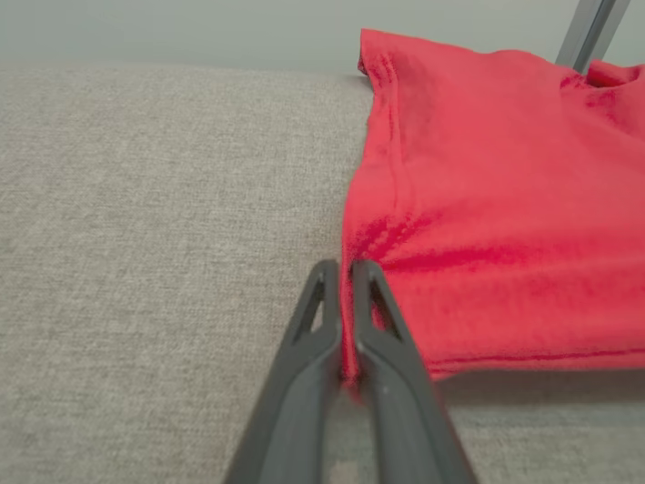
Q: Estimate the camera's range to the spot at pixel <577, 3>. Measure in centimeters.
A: 46.4cm
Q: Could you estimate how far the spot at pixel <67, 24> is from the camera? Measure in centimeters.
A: 49.6cm
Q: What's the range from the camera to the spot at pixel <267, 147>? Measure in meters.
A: 0.202m
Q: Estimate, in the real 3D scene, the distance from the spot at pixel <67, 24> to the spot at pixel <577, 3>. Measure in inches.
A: 22.6in
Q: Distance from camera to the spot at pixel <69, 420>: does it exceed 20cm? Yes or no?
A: no
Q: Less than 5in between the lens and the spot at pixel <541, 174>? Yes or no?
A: no
